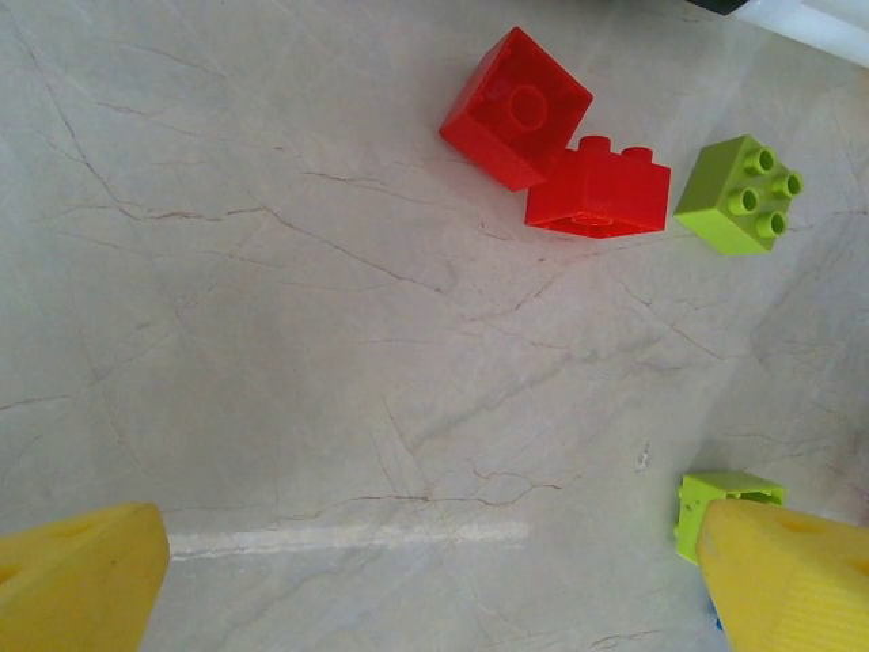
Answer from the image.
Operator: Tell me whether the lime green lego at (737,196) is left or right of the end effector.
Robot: From what I can see, right.
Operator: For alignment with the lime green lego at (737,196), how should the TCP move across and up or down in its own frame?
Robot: It's 4.2in to the right and 1.3in up in the gripper's frame.
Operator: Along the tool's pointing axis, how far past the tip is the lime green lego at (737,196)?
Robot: 4.5in from the fingertips.
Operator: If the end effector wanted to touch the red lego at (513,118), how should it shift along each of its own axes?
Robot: The TCP reaches the red lego at (513,118) after a tool-frame translation of 1.0in to the right, 2.3in up and 3.7in forward.
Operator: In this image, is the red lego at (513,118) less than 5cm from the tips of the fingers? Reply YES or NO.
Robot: NO
